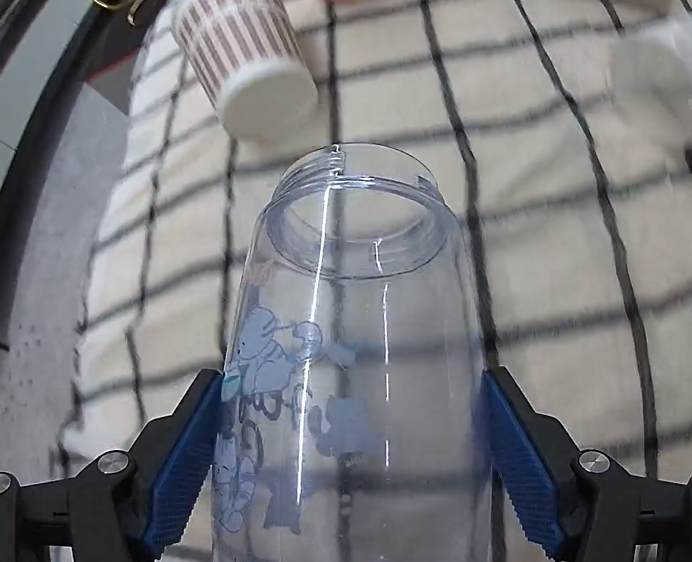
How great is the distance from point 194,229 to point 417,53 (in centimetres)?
15.6

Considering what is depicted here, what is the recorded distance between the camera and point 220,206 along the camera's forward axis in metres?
0.22

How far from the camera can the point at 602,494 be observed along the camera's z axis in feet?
0.20

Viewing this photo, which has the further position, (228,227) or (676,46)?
(228,227)

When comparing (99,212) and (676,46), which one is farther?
(99,212)

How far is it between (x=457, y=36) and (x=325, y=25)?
0.09 metres

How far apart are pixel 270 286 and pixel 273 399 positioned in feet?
0.10

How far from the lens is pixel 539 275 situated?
15.6 cm

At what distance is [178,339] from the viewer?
207 millimetres

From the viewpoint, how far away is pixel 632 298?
14.0 cm

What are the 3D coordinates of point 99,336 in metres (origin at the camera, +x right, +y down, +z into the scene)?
(-0.148, 0.034, 0.229)

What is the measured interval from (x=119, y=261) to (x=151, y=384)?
8.4cm

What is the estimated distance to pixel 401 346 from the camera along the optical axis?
9.8 centimetres

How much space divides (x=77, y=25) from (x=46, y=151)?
1.851ft

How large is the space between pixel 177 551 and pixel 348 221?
182mm

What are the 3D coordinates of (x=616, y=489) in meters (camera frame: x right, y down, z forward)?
(0.050, 0.040, 0.063)

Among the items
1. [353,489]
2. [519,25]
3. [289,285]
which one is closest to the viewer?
[353,489]

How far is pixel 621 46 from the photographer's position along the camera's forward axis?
134mm

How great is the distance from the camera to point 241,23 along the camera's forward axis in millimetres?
184

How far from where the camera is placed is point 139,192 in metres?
0.25

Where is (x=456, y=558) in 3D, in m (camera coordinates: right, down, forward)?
(0.024, 0.063, 0.081)

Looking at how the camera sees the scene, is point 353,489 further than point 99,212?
No

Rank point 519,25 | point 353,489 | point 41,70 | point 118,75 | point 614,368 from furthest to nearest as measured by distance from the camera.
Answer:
1. point 41,70
2. point 118,75
3. point 519,25
4. point 614,368
5. point 353,489
